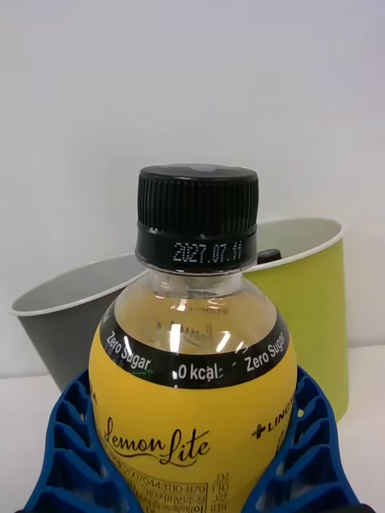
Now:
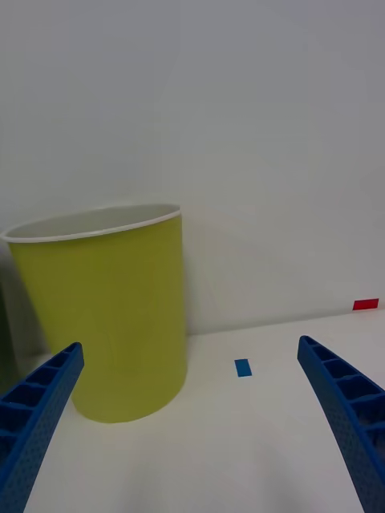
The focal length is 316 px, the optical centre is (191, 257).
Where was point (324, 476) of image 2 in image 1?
out of view
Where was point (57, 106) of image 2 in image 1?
[204, 136]
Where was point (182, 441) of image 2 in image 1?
[365, 469]
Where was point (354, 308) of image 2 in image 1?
out of view
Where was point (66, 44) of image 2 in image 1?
[211, 78]
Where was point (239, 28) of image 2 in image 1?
out of view
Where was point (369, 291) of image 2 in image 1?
out of view
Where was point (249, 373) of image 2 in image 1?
out of view
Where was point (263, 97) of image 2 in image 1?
out of view
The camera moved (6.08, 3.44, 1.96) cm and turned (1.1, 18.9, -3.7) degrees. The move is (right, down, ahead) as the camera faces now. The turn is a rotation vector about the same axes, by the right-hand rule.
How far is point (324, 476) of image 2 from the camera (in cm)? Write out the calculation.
In image 1: out of view, so can't triangulate
Depth by eye ≈ 27.9 cm
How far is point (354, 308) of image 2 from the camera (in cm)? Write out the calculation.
In image 1: out of view, so can't triangulate
Depth by eye ≈ 55.1 cm
